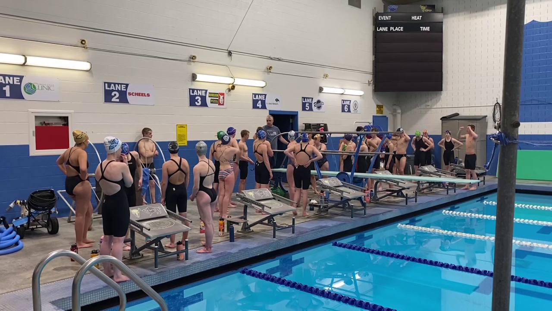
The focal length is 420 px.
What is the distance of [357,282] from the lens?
5.51m

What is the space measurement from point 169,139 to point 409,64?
391 inches

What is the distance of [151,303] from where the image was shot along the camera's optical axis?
15.6 ft

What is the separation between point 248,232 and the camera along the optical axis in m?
6.82

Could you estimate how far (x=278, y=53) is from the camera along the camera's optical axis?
12.5m

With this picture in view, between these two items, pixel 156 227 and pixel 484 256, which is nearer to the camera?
pixel 156 227

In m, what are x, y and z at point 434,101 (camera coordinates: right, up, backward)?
(6.23, 2.11, -16.67)

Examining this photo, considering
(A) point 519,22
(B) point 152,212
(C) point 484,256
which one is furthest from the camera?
(C) point 484,256

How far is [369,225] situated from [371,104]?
27.9 feet

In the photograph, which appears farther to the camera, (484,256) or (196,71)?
(196,71)

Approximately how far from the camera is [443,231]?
8.22 meters

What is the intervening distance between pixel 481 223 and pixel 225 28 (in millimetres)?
7673

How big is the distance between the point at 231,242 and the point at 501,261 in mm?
4430

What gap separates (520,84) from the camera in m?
2.02

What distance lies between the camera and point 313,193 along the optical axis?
441 inches

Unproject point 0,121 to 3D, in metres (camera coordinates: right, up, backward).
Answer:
(-4.80, 0.59, -7.39)

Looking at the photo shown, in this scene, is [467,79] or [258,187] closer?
[258,187]

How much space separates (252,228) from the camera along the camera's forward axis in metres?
7.19

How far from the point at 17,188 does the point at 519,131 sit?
1451cm

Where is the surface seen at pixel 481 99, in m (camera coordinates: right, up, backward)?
(7.56, 2.06, -15.63)

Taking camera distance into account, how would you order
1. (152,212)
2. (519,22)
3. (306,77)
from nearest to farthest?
(519,22)
(152,212)
(306,77)

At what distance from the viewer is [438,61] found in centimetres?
1588

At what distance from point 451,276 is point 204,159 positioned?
12.0ft
